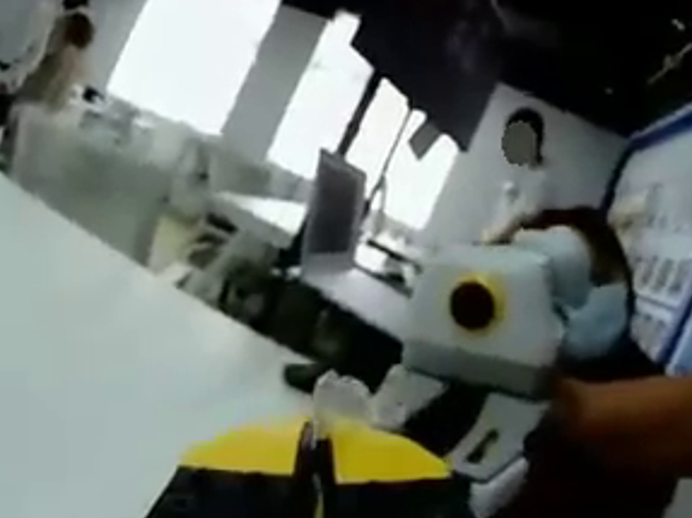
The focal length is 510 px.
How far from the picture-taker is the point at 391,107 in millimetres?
3843

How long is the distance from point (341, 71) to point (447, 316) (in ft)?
14.06

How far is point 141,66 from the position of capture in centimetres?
435.7

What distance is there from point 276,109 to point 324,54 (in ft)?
2.14

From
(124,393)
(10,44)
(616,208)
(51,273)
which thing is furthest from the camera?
(616,208)

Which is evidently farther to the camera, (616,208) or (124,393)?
(616,208)

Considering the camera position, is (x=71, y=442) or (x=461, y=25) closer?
(x=71, y=442)

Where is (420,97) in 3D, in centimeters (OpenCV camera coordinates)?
(14.7, -30.8, 94.8)

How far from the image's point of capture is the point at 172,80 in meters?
4.33

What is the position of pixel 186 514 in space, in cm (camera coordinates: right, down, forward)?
(-2.4, 4.2, 7.3)

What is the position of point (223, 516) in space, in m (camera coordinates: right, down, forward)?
(-0.019, 0.042, 0.073)

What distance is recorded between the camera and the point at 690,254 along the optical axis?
2.04 metres

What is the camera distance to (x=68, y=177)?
1.06m

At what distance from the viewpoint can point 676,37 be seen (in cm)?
257.0

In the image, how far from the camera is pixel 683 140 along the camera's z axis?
8.319 feet

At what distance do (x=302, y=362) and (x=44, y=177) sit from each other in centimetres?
76.4

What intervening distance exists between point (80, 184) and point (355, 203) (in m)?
0.64

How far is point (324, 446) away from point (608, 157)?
14.074ft

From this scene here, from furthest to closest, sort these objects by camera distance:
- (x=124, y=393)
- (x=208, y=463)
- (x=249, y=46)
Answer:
(x=249, y=46), (x=124, y=393), (x=208, y=463)

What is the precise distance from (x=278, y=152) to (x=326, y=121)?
0.49 metres

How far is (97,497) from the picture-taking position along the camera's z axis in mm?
349

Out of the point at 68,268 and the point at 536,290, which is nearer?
the point at 536,290

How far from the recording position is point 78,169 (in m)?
1.07
